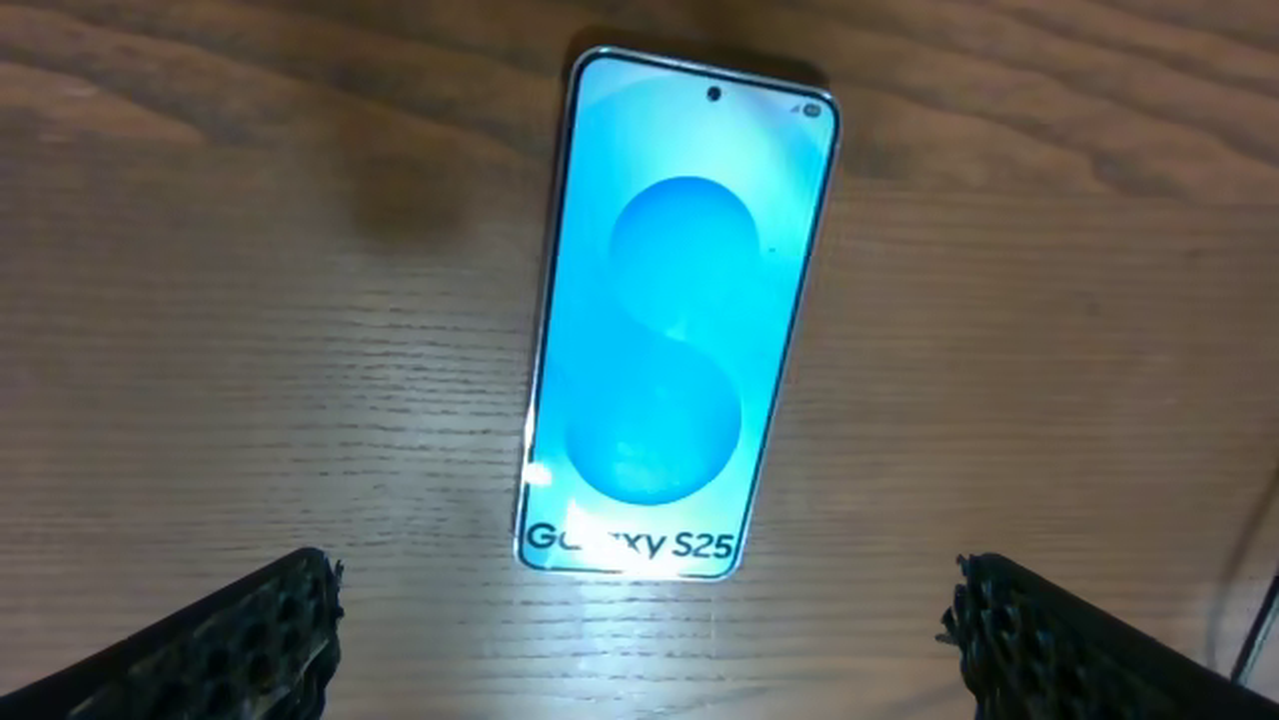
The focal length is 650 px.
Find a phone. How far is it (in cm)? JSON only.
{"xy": [700, 143], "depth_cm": 16.2}
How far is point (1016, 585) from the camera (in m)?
0.08
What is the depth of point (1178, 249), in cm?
20.6
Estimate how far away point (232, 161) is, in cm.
15.3
